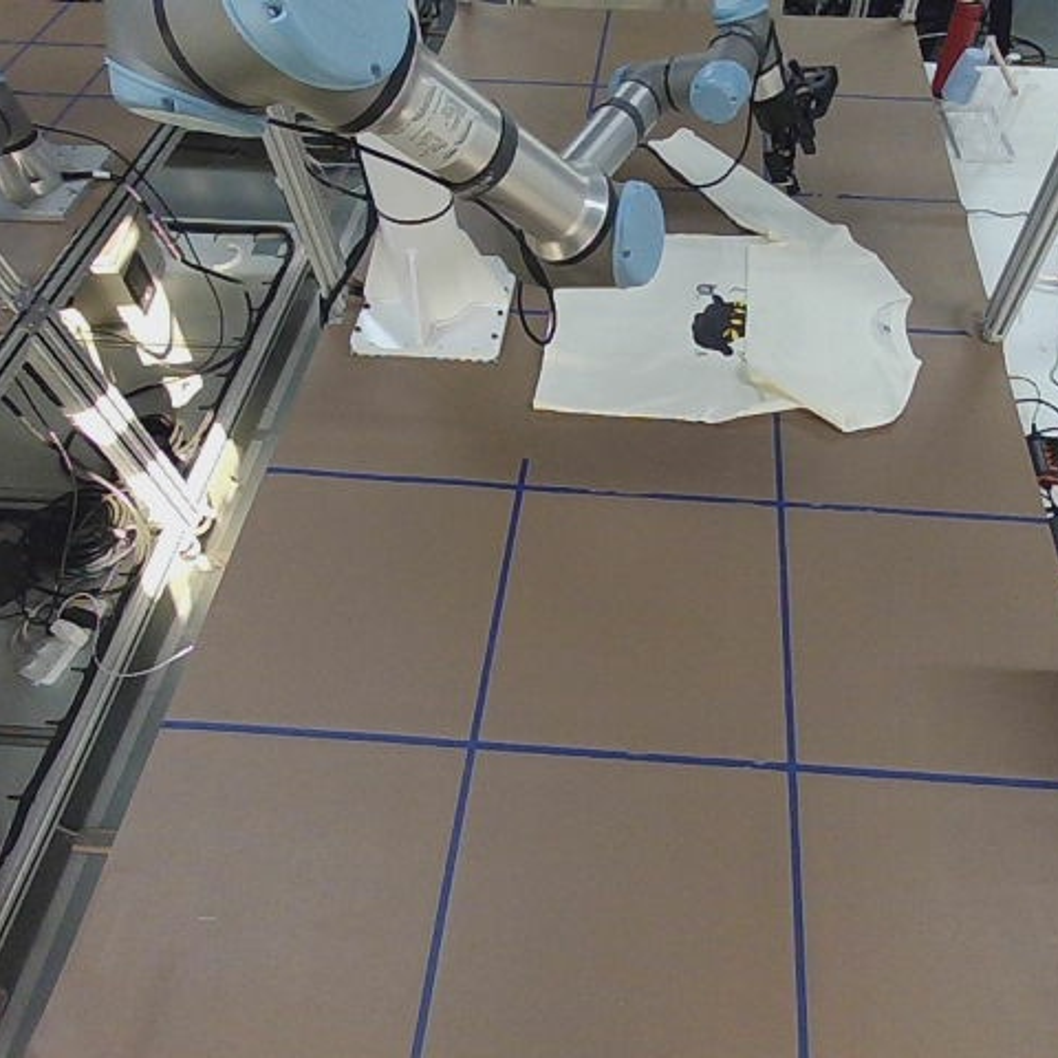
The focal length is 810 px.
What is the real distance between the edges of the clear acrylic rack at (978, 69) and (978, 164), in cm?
21.0
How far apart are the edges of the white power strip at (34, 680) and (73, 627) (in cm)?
14.8
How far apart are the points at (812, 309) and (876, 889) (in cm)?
98.0
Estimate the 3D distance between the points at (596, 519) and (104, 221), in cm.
129.9
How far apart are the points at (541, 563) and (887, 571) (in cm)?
50.0
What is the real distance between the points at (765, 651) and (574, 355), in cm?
61.8
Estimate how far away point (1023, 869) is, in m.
0.94
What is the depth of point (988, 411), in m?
1.35
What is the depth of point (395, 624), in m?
1.12
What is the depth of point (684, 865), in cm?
94.3
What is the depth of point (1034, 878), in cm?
93.5
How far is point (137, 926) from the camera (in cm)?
90.5
